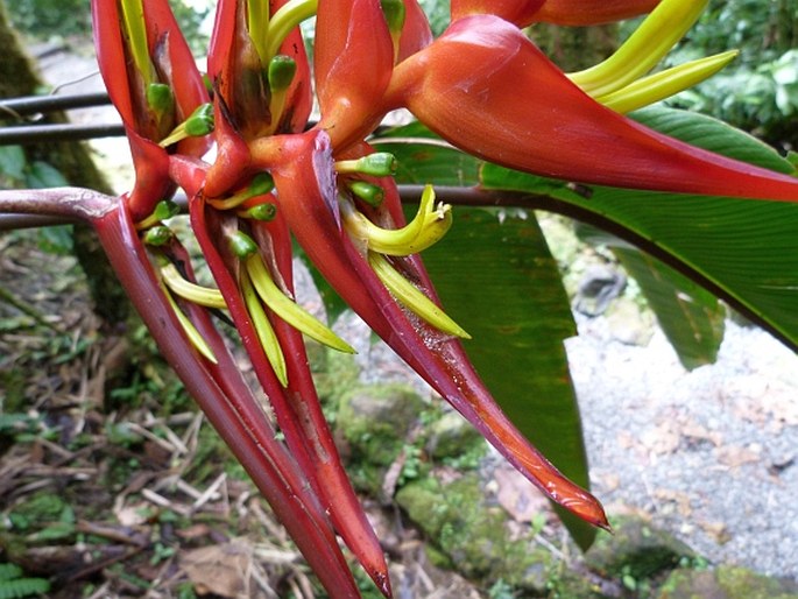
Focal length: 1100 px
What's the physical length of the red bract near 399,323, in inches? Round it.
Maybe 6 inches.
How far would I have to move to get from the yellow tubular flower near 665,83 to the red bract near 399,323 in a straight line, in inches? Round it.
Roughly 4 inches.
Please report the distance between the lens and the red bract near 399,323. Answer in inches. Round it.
The camera is 14 inches from the red bract near 399,323.
